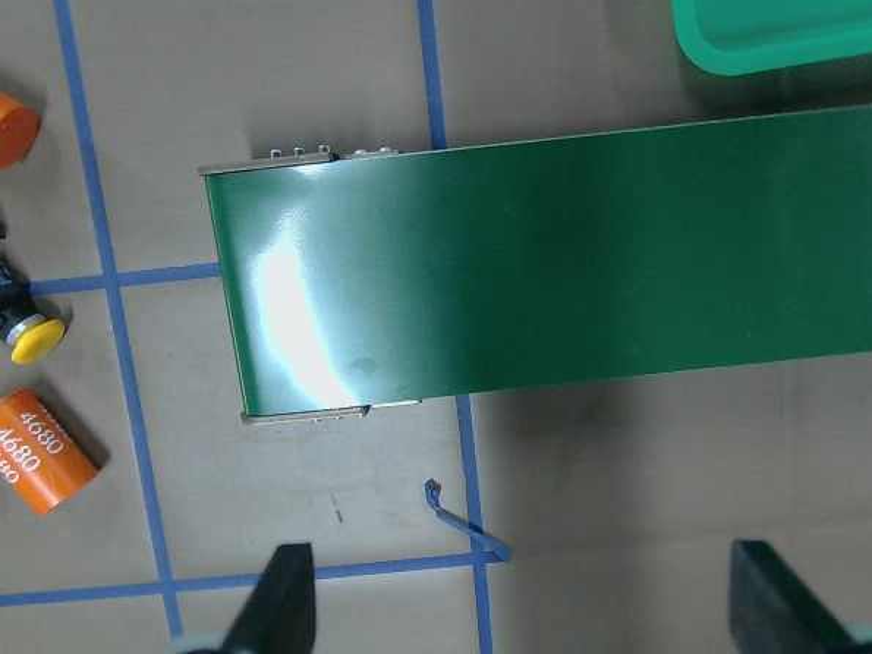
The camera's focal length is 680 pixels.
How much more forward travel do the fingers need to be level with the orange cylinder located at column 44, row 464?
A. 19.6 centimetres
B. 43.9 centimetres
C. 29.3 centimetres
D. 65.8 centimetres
C.

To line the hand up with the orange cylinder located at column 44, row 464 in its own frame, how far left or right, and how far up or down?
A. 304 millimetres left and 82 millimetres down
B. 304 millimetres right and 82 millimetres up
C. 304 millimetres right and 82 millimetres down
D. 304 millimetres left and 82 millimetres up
A.

